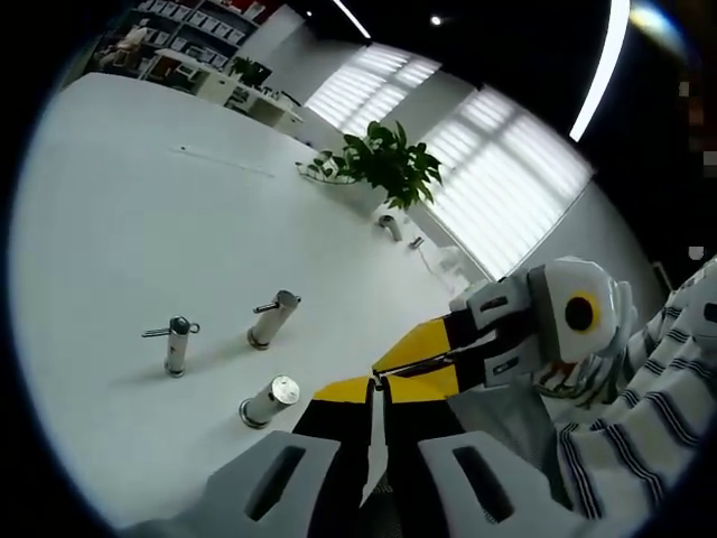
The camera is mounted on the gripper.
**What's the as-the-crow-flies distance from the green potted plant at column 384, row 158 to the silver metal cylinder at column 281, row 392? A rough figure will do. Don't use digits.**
Eighty-one centimetres

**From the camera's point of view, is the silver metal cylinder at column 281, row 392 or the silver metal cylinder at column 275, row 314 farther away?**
The silver metal cylinder at column 275, row 314

